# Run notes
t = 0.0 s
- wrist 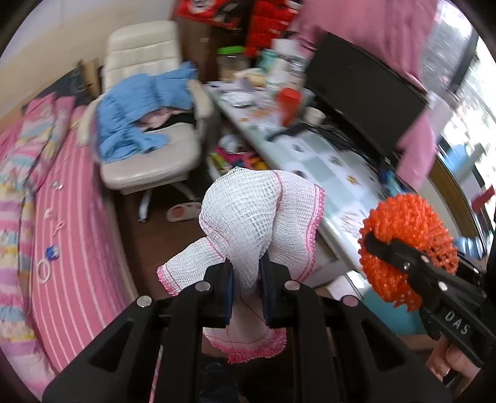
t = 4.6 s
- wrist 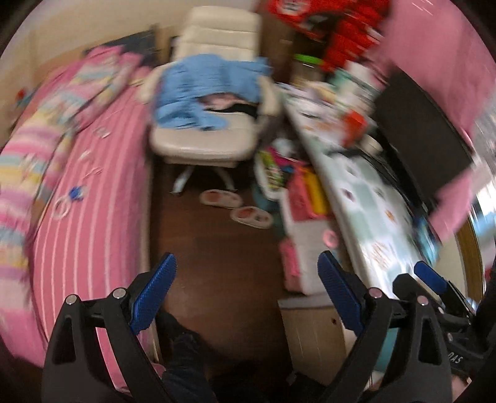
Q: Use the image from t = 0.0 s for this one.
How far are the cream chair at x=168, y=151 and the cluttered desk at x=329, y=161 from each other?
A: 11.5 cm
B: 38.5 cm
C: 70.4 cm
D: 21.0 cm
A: C: 70.4 cm
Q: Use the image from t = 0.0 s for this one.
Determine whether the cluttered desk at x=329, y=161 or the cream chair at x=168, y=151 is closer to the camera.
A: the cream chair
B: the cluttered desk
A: B: the cluttered desk
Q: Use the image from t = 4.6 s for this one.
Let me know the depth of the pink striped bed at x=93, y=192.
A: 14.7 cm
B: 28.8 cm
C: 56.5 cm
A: C: 56.5 cm
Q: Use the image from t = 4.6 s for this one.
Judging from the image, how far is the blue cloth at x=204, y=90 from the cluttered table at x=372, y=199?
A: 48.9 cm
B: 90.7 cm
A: B: 90.7 cm
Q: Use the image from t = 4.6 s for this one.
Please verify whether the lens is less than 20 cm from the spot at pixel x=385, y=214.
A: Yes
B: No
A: B: No
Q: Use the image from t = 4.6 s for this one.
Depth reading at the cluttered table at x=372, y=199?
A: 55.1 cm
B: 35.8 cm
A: A: 55.1 cm
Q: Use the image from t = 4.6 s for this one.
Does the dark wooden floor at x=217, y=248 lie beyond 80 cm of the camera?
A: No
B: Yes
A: B: Yes
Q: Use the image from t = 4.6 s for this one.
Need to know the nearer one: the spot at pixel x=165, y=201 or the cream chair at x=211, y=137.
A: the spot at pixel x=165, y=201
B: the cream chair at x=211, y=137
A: B: the cream chair at x=211, y=137
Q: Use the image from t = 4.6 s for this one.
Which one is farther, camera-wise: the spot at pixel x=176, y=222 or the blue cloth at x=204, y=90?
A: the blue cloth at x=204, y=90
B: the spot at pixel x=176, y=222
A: B: the spot at pixel x=176, y=222
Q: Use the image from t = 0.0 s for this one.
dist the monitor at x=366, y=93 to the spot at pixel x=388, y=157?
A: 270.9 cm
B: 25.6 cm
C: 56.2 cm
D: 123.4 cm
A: B: 25.6 cm
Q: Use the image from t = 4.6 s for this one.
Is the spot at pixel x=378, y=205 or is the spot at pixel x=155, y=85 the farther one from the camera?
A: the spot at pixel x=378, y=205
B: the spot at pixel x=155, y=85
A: B: the spot at pixel x=155, y=85
